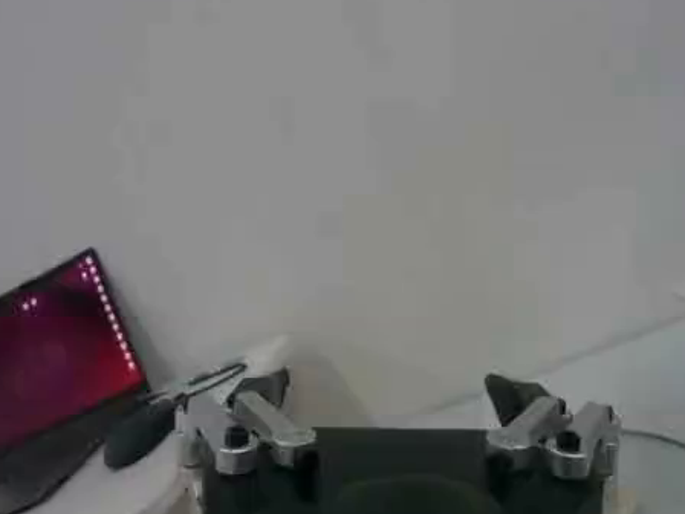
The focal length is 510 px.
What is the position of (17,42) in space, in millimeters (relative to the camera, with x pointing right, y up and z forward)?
(-483, 320, 766)

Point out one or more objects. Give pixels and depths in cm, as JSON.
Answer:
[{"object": "laptop", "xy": [31, 375], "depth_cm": 85.7}]

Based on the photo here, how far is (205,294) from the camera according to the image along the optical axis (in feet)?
2.614

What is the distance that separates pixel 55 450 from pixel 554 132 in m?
0.806

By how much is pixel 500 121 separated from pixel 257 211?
0.359m

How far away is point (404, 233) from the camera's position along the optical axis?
2.302 ft

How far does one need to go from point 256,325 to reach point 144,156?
303 millimetres

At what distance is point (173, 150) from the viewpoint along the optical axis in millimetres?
749

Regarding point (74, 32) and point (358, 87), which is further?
point (74, 32)

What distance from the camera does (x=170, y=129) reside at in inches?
29.20

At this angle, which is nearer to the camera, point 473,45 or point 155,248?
point 473,45

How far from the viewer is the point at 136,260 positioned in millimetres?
808

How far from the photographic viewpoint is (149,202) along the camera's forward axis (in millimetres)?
779

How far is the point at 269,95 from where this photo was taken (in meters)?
0.695

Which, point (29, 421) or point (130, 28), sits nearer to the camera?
point (130, 28)

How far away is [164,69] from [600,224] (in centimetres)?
63.2

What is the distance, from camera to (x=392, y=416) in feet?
2.587

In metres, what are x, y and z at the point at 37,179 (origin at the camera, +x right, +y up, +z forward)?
(-0.482, 0.122, 0.815)
